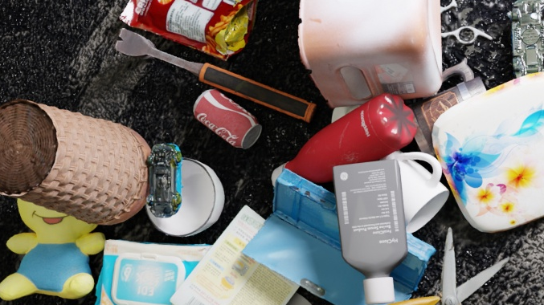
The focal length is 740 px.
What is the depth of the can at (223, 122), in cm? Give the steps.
Edges: (197, 97), (256, 141)
Real size parallel to the image plane: about 10.8 cm
Apparent size = sqrt((256 - 197)^2 + (141 - 97)^2) = 74 px
Depth = focal length * real size / apparent size = 740 * 10.8 / 74 = 108.0 cm
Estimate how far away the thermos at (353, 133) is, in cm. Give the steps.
Edges: (272, 183), (412, 110)
Real size parallel to the image plane: about 21.2 cm
Apparent size = sqrt((412 - 272)^2 + (183 - 110)^2) = 158 px
Depth = focal length * real size / apparent size = 740 * 21.2 / 158 = 99.3 cm
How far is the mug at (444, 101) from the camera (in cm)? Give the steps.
Edges: (470, 70), (415, 139)
Real size parallel to the image plane: about 12.0 cm
Apparent size = sqrt((470 - 415)^2 + (139 - 70)^2) = 88 px
Depth = focal length * real size / apparent size = 740 * 12.0 / 88 = 100.9 cm
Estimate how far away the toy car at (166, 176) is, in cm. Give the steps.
Edges: (164, 143), (164, 217)
Real size parallel to the image plane: about 10.6 cm
Apparent size = 217 - 143 = 74 px
Depth = focal length * real size / apparent size = 740 * 10.6 / 74 = 106.0 cm
